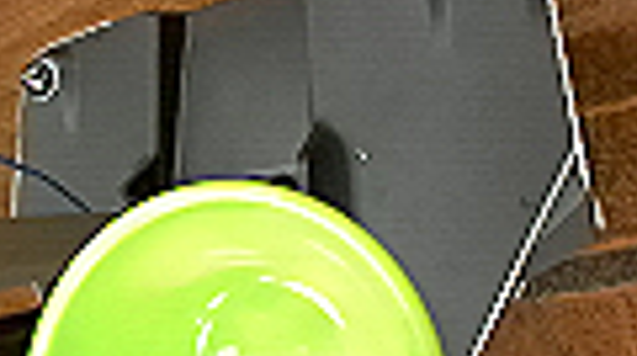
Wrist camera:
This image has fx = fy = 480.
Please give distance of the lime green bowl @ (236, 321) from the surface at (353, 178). roughly 0.292 meters
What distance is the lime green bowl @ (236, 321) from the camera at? roughly 0.158 meters
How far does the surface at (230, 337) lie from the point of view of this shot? roughly 0.159 meters
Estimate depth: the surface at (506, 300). roughly 0.382 meters
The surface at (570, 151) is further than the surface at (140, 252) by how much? roughly 0.227 meters
